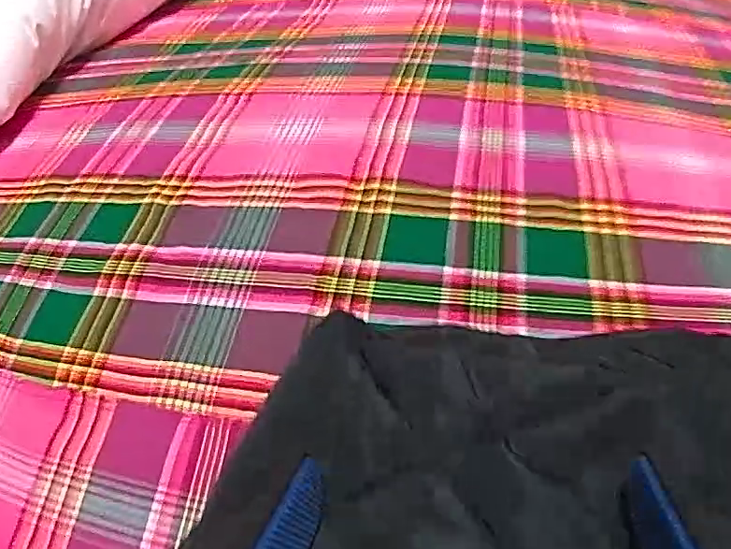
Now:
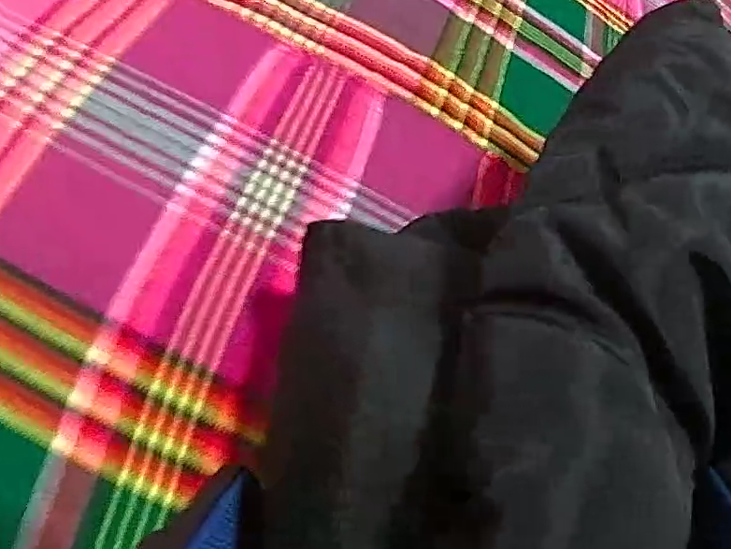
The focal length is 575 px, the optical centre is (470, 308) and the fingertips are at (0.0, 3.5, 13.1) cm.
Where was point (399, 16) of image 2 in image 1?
[265, 346]
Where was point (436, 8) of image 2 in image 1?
[295, 320]
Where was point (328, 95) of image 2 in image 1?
[220, 445]
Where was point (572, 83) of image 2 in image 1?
[429, 322]
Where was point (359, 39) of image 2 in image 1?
[236, 386]
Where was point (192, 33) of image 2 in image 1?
[130, 432]
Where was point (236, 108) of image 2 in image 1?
[164, 479]
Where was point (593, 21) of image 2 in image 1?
[457, 230]
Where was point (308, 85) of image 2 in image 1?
[207, 442]
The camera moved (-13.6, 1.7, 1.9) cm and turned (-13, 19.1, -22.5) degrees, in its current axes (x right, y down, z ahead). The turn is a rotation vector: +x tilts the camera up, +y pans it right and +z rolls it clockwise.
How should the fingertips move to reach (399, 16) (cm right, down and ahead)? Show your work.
Match in image 1: (265, 346)
Lens distortion: significant, but it mostly cancels in the depth
With the camera's turn undone = (265, 346) rotated by (13, -19.1, 22.5) degrees = (33, 65)
Shift in x = 33 − 399 = -366 px
Pixels from centre = 33 − 470 = -437 px
Depth = (focal length × move right − pixels from centre × move ahead) / shift = (575 × (-13.6) − (-437) × 1.9) / (-366) = (-7820 − (-830.3)) / (-366) = -6989.7 / (-366) = 19.1 cm
Right of the camera ≈ -2.6 cm
Down from the camera ≈ -10.8 cm
From the fingertips = (right, down, depth) − fingertips = (-2.6, -10.8, 19.1) − (0.0, 3.5, 13.1) = (-2.6, -14.3, 6.0) cm
Would the fingertips close on that exact spot? no
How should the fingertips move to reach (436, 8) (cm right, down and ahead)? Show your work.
Match in image 1: (295, 320)
Lens distortion: significant, but it mostly cancels in the depth
With the camera's turn undone = (295, 320) rotated by (13, -19.1, 22.5) degrees = (84, 52)
Shift in x = 84 − 436 = -352 px
Pixels from centre = 84 − 470 = -386 px
Depth = (focal length × move right − pixels from centre × move ahead) / shift = (575 × (-13.6) − (-386) × 1.9) / (-352) = (-7820 − (-733.4)) / (-352) = -7086.6 / (-352) = 20.1 cm
Right of the camera ≈ -1.3 cm
Down from the camera ≈ -11.6 cm
From the fingertips = (right, down, depth) − fingertips = (-1.3, -11.6, 20.1) − (0.0, 3.5, 13.1) = (-1.3, -15.1, 7.0) cm
Would the fingertips close on that exact spot? no
